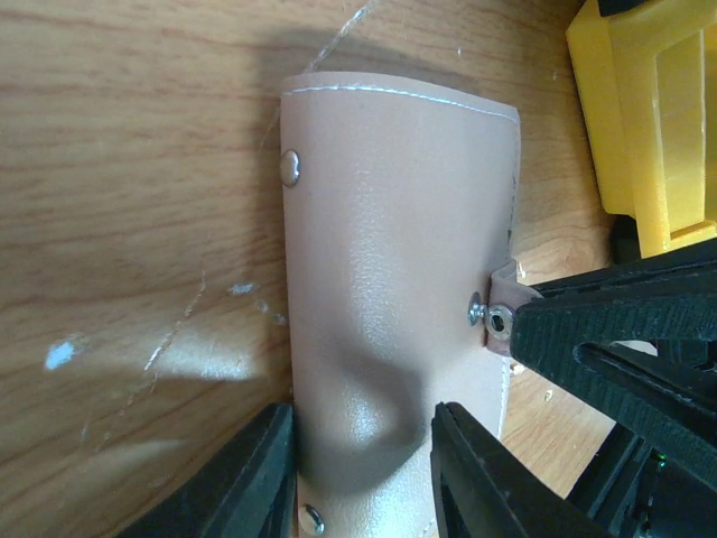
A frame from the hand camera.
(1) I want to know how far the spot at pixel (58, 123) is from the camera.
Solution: Roughly 6 centimeters from the viewpoint.
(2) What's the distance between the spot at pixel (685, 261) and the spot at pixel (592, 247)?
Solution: Looks like 14 centimeters.
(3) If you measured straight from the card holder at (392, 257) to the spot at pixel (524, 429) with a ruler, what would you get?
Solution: I get 15 centimeters.
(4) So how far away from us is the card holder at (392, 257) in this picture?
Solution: About 9 centimeters.
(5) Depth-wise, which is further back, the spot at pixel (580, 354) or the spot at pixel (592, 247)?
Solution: Farther: the spot at pixel (592, 247)
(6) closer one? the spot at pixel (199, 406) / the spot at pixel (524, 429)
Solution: The spot at pixel (199, 406) is closest.
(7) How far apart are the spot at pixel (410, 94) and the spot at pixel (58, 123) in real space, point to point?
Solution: My estimate is 6 centimeters.
